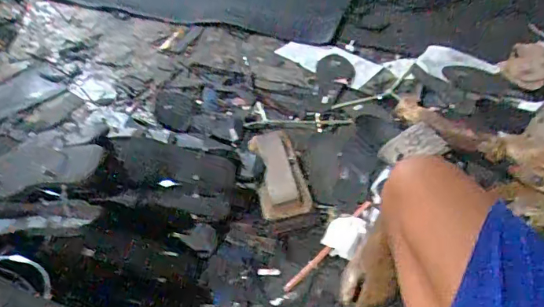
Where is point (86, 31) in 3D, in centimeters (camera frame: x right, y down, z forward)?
(-55.5, -36.7, 134.6)

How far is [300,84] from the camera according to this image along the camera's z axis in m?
1.123

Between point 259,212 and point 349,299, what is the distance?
21.7 centimetres

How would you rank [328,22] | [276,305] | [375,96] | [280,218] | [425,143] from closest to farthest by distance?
[276,305] < [280,218] < [425,143] < [375,96] < [328,22]

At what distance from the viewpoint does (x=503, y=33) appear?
1174 millimetres

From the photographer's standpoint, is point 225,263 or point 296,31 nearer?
point 225,263

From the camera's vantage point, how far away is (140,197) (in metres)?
0.748

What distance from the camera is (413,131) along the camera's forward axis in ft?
2.952

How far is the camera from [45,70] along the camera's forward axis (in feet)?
3.858

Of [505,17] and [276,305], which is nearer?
[276,305]

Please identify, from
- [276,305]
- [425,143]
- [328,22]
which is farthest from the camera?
[328,22]

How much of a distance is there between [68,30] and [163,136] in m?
0.693

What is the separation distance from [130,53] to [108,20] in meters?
0.158

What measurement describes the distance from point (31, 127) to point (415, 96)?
3.139 ft

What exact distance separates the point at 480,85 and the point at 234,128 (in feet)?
2.203

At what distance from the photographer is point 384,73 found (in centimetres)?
119.1

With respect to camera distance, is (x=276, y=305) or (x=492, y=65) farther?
(x=492, y=65)

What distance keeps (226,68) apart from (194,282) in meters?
0.644

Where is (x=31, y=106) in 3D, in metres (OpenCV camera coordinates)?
(-0.592, -0.115, 1.103)

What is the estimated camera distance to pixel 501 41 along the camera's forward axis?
3.904 ft

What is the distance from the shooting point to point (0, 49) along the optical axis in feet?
4.166

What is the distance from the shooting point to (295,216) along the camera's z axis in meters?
0.797

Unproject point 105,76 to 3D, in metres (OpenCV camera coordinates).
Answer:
(-0.432, -0.199, 1.165)
